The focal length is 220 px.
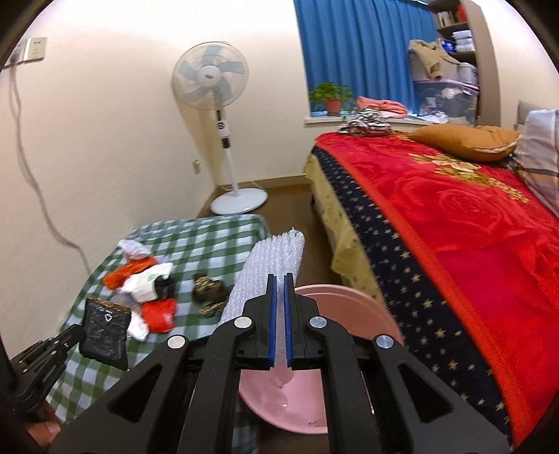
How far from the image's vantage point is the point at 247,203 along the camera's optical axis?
1.385m

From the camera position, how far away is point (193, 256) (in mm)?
481

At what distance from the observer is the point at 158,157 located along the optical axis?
0.855 meters

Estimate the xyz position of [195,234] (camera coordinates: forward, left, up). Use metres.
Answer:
(0.560, 0.231, -0.015)

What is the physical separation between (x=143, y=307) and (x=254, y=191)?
127.0cm

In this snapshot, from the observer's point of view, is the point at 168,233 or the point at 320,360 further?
the point at 168,233

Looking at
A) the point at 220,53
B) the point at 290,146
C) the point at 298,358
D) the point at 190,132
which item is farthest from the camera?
the point at 290,146

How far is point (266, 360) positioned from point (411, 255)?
9.88 inches

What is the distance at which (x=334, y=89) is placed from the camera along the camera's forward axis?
1.438 meters

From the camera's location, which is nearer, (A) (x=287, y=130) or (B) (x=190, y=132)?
(B) (x=190, y=132)

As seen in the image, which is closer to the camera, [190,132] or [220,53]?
[220,53]

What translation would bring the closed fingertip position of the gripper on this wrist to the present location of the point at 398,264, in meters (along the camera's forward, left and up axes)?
(0.137, -0.167, -0.014)

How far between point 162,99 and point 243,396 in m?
1.230

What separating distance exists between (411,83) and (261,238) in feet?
7.951

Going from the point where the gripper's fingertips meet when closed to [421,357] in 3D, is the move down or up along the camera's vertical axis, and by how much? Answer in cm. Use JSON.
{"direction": "down", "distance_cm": 11.9}

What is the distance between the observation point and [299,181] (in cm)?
165.5

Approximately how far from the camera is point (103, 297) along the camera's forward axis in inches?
14.57

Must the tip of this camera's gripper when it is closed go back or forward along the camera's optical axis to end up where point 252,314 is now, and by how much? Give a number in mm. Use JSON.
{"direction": "back", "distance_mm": 44}

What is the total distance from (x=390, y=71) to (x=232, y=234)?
7.681 ft

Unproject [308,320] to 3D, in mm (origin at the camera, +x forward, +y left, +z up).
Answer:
(76, -11, -35)

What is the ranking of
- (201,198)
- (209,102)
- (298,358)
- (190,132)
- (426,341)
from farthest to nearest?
(201,198), (190,132), (209,102), (426,341), (298,358)

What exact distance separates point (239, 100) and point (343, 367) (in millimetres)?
1587

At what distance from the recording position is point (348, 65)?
1.618 meters

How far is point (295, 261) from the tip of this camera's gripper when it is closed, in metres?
0.025

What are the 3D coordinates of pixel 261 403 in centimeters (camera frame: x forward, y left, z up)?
(22.0, 2.3, -23.6)

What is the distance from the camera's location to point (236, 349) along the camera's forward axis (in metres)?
0.065

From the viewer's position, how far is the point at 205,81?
3.020ft
